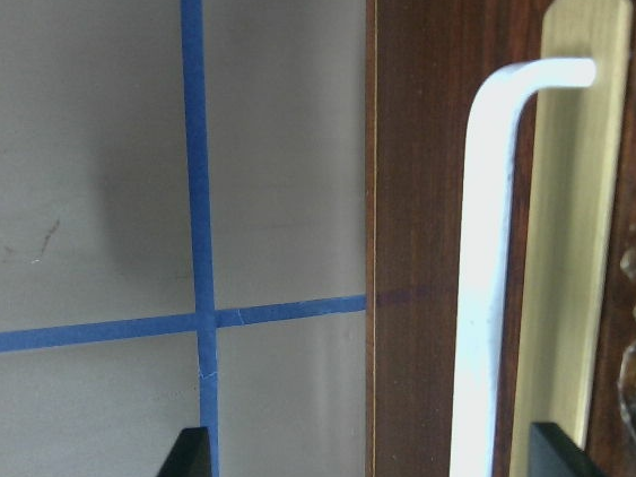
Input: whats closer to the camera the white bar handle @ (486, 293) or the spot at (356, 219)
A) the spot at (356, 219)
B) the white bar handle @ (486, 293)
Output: B)
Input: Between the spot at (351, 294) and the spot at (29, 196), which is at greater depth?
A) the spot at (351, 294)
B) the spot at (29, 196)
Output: A)
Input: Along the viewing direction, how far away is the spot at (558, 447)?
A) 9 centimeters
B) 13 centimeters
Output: B)
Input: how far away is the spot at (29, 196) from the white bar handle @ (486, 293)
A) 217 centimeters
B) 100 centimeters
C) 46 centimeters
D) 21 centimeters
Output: D)
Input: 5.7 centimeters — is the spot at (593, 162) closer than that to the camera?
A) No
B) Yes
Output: A)
